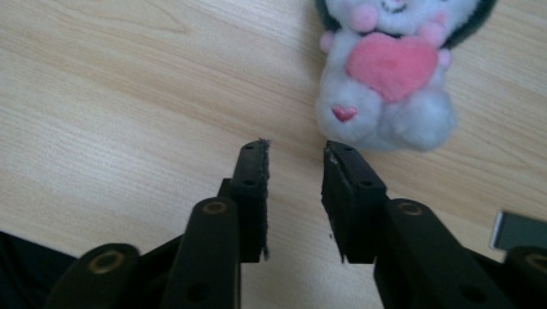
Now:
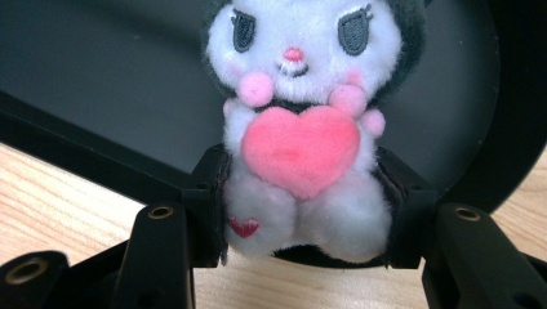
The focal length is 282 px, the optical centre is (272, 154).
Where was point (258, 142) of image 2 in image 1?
moved
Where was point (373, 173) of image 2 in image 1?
on the gripper
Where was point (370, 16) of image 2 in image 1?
out of view
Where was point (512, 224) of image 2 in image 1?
out of view
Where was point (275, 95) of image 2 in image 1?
moved
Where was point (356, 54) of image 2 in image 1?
moved
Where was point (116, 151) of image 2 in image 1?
out of view
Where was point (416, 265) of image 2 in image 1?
on the gripper
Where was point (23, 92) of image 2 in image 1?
out of view
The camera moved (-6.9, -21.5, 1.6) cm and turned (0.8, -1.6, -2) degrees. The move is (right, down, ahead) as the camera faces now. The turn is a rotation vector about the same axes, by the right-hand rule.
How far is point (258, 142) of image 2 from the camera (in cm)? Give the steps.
Same point in image 1: it moved, so can't triangulate
Depth: about 6.3 cm
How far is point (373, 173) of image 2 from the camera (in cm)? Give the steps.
Same point in image 1: it moves with the camera, so can't triangulate
Depth: about 8.0 cm
